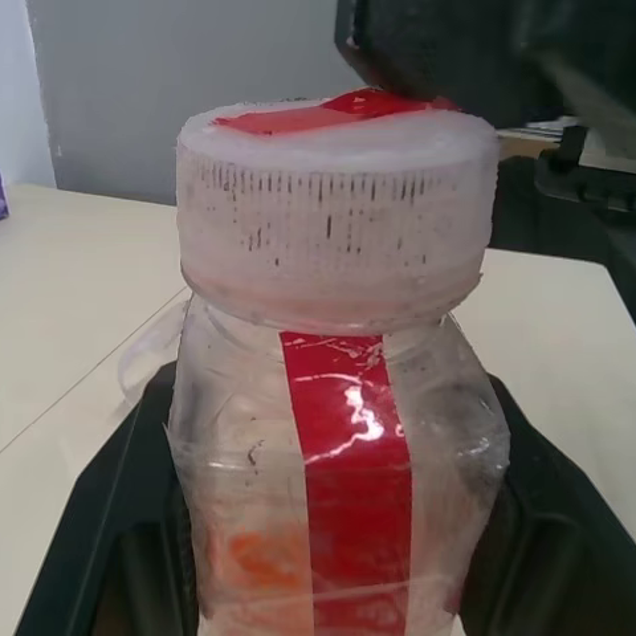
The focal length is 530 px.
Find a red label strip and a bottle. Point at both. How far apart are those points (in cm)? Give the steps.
Red label strip: at (355, 453), depth: about 5.6 cm
Bottle: at (338, 431), depth: about 5.7 cm
Gap in the image plane: about 0.3 cm
Depth gap = 5.7 - 5.6 = 0.1 cm
Total distance = sqrt(gap in the image plane^2 + depth gap^2) = sqrt(0.3^2 + 0.1^2) = 0.3 cm
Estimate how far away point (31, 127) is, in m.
0.75
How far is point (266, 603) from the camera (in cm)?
6.5
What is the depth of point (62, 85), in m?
0.74
